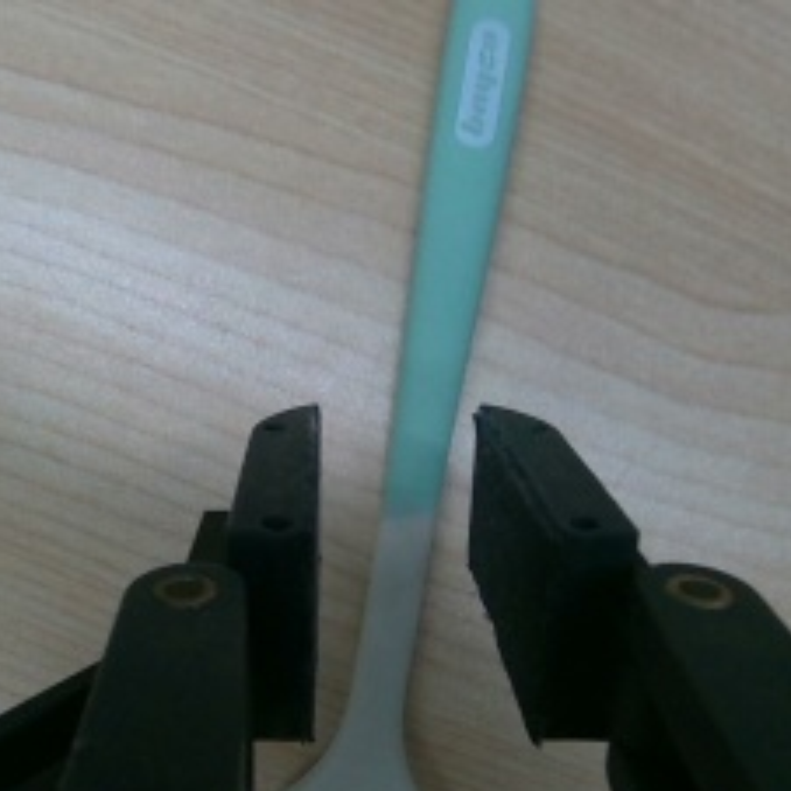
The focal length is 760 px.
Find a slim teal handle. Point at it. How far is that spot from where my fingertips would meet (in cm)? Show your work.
Where the fingertips would meet: pixel (394, 463), depth ~ 11.2 cm
Slim teal handle: pixel (481, 78), depth ~ 13.7 cm
Ahead = object depth - fingertip depth = 13.7 - 11.2 = 2.5 cm
Right of the fingertips ~ 1.8 cm
Down from the fingertips ~ -6.8 cm
Distance = sqrt(ahead**2 + right**2 + down**2) = sqrt(2.5**2 + 1.8**2 + (-6.8)**2) = 7.5 cm
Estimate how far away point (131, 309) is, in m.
0.136
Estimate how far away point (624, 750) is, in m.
0.073
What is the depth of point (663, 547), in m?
0.133
